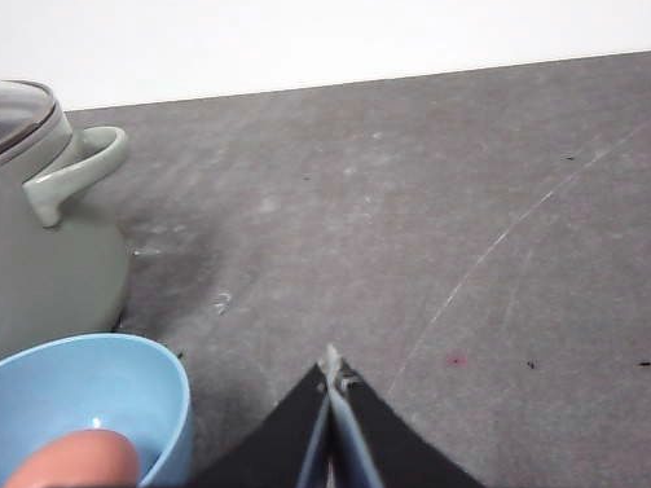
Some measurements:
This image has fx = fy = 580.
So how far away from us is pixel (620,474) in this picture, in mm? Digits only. 233
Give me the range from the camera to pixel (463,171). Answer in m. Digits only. 0.492
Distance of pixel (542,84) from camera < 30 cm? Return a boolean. False
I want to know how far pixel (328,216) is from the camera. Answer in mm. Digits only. 463
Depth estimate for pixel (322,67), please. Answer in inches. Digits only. 30.0
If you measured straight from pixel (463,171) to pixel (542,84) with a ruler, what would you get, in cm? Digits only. 22.3
